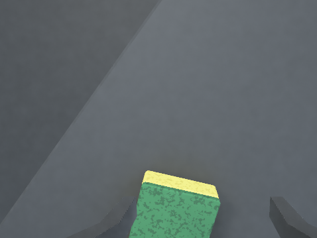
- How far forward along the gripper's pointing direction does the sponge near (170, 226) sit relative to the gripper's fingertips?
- 2.3 inches
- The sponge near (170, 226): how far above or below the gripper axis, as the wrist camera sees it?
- down: 1.6 inches
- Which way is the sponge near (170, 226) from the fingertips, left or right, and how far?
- left: 0.9 inches
